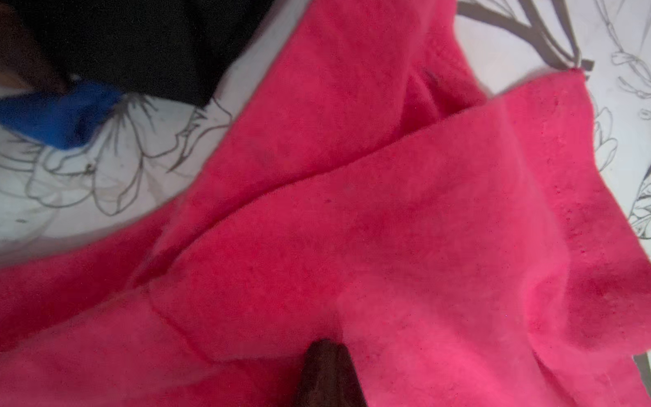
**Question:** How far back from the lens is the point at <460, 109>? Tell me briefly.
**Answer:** Depth: 93 millimetres.

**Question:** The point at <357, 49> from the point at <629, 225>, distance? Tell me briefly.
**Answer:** Somewhere around 138 millimetres.

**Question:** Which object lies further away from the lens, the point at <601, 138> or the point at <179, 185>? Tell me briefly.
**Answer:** My answer is the point at <601, 138>.

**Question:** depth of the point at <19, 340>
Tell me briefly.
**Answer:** 70 millimetres.

